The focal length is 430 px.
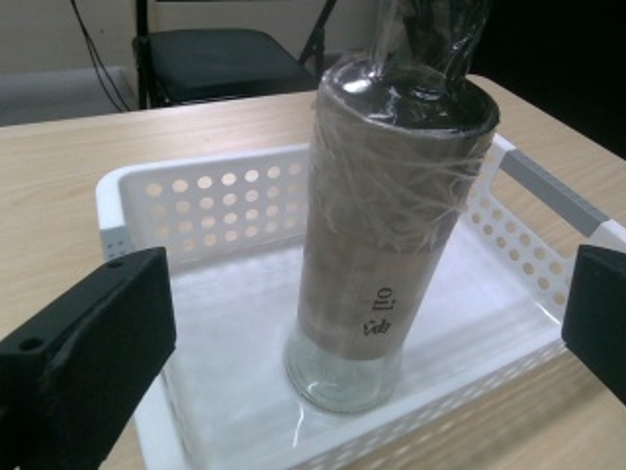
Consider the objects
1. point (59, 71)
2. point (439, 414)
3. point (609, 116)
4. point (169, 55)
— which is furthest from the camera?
point (59, 71)

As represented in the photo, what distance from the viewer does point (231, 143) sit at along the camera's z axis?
0.39 metres

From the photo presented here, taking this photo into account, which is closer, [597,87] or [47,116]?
[597,87]

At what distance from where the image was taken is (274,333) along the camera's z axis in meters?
0.25

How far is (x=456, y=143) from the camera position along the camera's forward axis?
11.6 cm

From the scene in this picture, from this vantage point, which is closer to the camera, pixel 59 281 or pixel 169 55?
pixel 59 281

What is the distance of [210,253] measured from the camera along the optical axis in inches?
11.08

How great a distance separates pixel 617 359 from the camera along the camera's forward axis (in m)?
0.08

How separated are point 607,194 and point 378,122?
398mm

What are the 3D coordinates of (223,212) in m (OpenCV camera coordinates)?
(-0.055, -0.014, 0.267)

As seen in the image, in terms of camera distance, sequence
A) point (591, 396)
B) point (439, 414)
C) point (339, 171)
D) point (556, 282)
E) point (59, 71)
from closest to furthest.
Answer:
1. point (339, 171)
2. point (439, 414)
3. point (591, 396)
4. point (556, 282)
5. point (59, 71)

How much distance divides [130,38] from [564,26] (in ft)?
3.81

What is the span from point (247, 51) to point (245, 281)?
0.96 metres

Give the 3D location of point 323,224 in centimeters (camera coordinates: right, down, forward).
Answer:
(0.4, -0.4, 15.0)

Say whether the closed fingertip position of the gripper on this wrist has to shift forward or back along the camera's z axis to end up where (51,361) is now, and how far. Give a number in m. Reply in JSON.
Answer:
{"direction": "back", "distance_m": 0.054}

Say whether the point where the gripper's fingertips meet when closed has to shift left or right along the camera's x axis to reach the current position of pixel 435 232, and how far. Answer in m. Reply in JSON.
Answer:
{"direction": "right", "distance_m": 0.027}

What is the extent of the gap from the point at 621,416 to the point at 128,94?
1.51 m

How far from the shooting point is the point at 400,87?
119 mm

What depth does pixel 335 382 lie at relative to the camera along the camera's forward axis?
207 mm

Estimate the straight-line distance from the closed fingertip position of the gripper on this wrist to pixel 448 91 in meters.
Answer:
0.06

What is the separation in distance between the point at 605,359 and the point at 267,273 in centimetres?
21.9

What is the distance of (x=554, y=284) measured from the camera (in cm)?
27.7

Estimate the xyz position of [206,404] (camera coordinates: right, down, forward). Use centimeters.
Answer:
(-5.4, 8.6, 21.7)

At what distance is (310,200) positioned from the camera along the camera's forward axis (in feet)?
0.51

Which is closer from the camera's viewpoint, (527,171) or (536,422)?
(536,422)

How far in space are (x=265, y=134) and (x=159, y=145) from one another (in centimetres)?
9.7

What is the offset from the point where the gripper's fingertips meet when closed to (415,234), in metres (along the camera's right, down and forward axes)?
(0.020, -0.008, 0.024)
